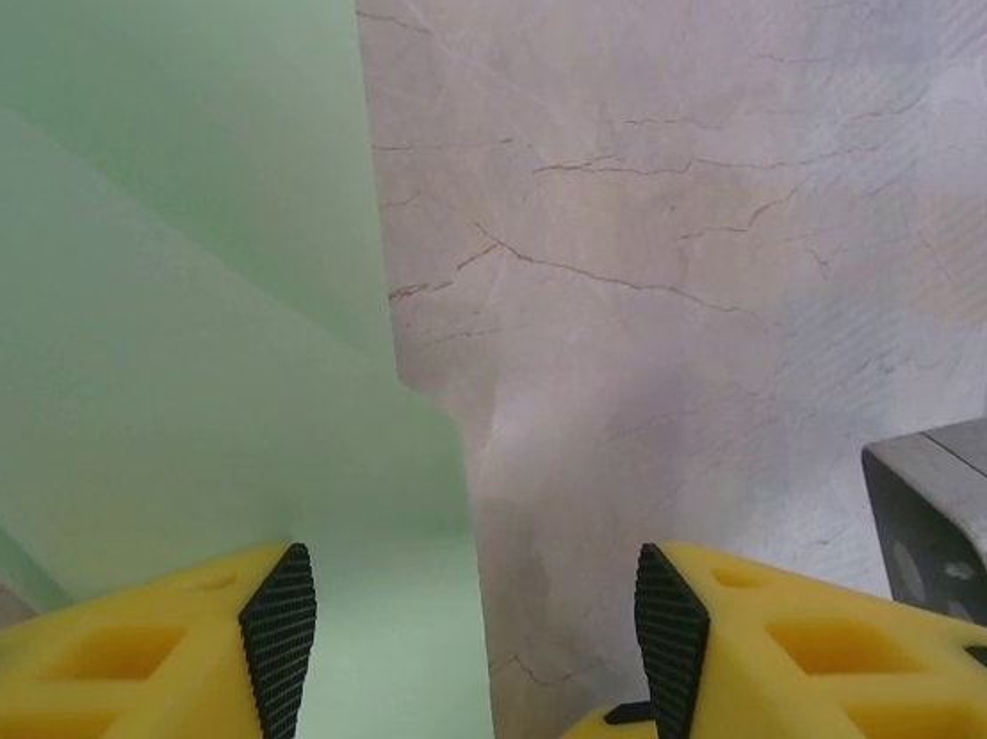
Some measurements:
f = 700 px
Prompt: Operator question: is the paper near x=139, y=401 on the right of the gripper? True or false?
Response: False.

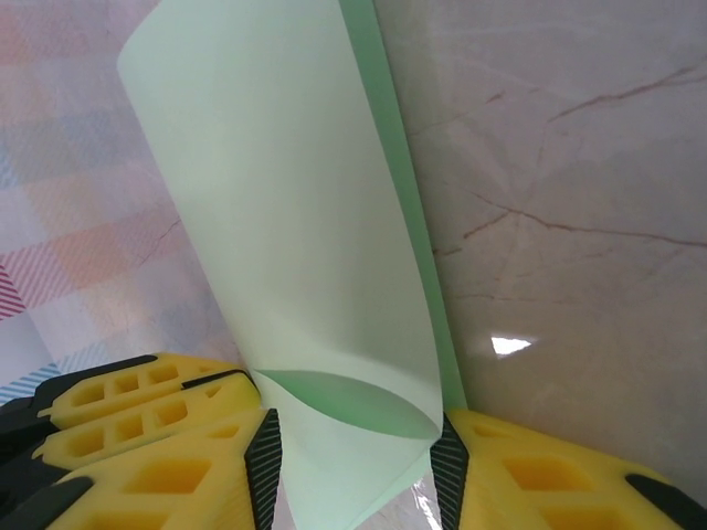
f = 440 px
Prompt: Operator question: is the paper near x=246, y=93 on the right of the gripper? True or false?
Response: False.

